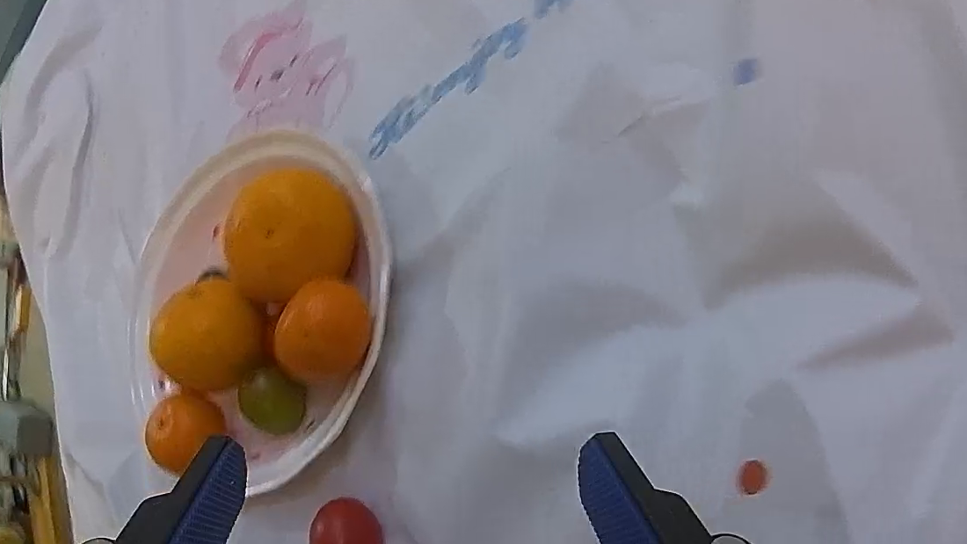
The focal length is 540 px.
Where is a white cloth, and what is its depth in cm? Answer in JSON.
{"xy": [698, 288], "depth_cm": 16.0}
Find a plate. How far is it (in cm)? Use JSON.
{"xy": [377, 279], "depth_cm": 22.3}
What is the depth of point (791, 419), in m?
0.12
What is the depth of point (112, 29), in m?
0.52
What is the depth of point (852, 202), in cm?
12.5
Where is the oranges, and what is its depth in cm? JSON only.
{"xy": [291, 233], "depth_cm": 22.5}
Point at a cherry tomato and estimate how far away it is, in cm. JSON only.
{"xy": [346, 540], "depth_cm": 20.5}
